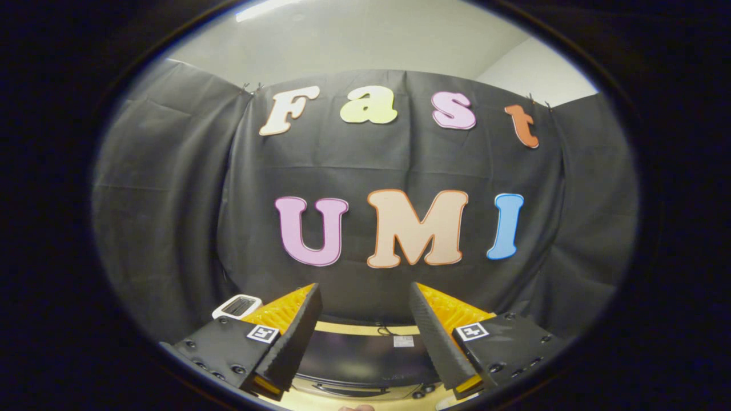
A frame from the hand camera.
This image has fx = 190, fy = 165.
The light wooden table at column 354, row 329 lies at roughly 0.63 metres from the camera.
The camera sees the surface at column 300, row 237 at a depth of 0.67 metres.
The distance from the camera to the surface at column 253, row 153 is 0.66 metres.
